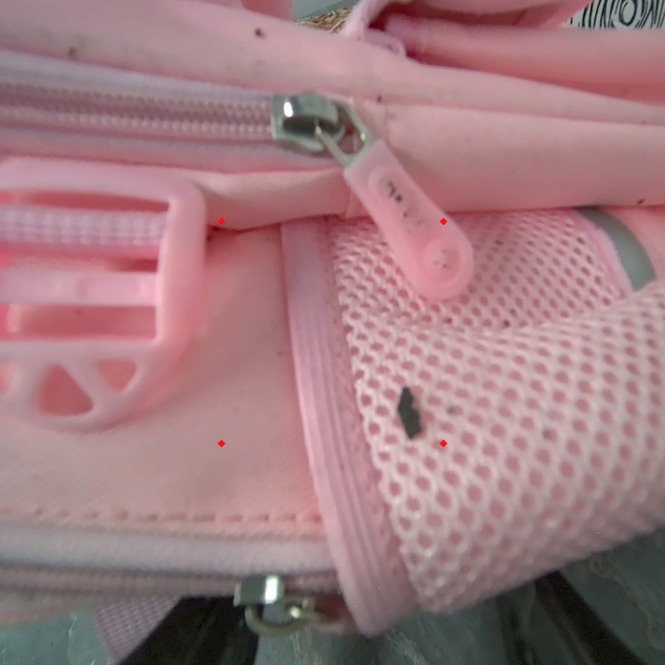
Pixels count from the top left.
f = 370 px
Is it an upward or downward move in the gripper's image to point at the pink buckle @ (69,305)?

up

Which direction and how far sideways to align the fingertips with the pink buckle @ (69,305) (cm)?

left 4.6

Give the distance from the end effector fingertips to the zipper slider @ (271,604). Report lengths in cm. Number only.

4.5

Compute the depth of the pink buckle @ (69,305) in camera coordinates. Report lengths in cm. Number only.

5.7

